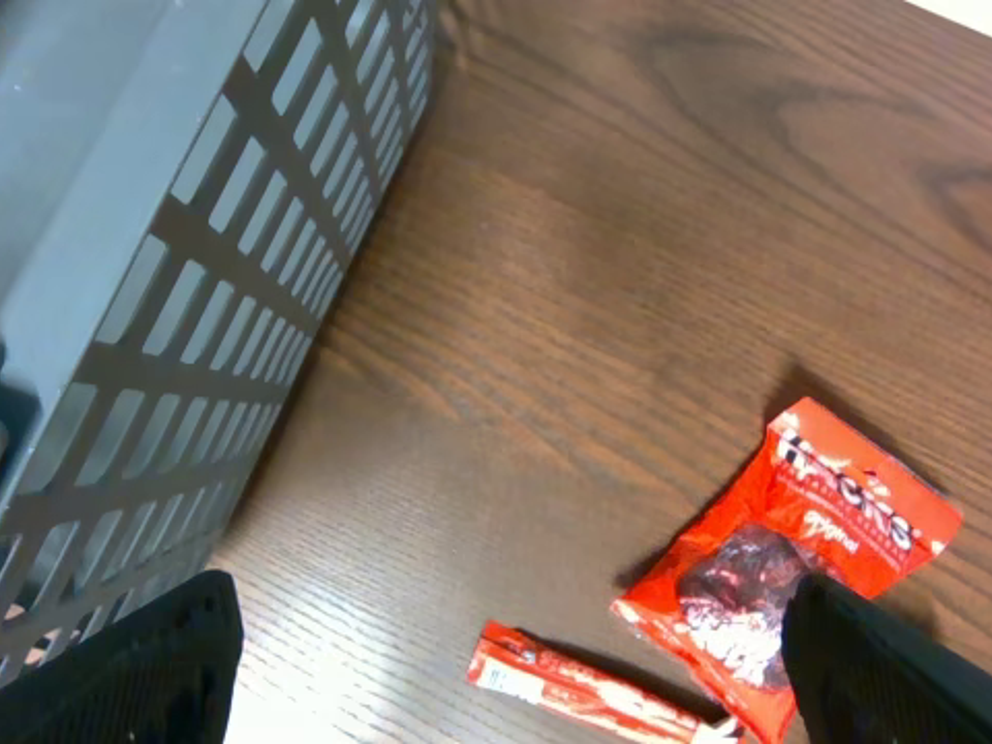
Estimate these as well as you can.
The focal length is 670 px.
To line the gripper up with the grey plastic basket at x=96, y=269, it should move 72 millimetres left and 36 millimetres up.
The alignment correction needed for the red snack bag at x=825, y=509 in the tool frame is 165 millimetres right and 144 millimetres down.
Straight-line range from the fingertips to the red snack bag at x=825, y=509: 304 millimetres.
